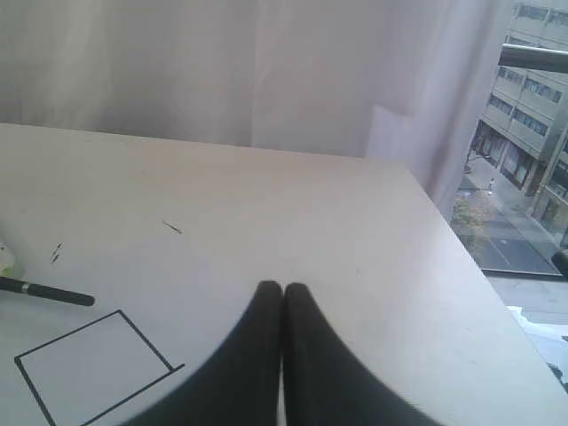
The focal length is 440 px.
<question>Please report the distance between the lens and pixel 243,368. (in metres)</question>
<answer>0.069 metres</answer>
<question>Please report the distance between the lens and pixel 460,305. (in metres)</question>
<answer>0.415 metres</answer>
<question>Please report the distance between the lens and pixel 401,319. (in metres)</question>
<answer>0.390 metres</answer>
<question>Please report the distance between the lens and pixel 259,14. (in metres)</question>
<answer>0.641 metres</answer>
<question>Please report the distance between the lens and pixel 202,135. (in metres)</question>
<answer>0.731 metres</answer>
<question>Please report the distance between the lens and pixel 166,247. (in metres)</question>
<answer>0.452 metres</answer>
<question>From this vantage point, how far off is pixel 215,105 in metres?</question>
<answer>0.708 metres</answer>
